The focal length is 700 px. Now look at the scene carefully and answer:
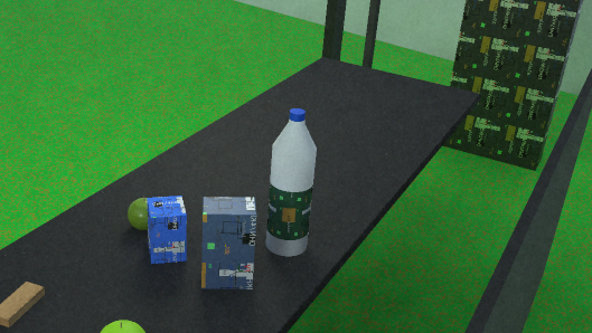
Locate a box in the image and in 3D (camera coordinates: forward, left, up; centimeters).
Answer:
(228, 243), at (129.6, 12.5, -14.3)

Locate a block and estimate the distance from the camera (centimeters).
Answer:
(17, 304), 122.5 centimeters

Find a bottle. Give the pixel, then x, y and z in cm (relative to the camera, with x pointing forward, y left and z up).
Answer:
(291, 188), at (138.3, 0.9, -4.3)

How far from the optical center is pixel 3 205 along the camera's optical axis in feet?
8.769

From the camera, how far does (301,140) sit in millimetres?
1353

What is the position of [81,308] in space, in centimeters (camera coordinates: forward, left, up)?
(125.9, 39.2, -26.1)

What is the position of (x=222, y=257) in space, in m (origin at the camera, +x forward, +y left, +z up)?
(1.309, 0.139, -0.172)

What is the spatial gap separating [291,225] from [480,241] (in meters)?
1.490

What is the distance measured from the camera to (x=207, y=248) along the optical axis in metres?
1.297

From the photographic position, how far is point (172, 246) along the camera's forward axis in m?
1.388

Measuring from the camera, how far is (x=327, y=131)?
6.645ft

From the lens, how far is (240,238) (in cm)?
129.3

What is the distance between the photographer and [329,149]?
6.308 feet

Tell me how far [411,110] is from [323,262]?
0.903m

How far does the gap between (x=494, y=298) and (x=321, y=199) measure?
2.347 feet

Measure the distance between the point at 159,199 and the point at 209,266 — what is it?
0.190m

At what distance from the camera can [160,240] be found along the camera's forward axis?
1.375m
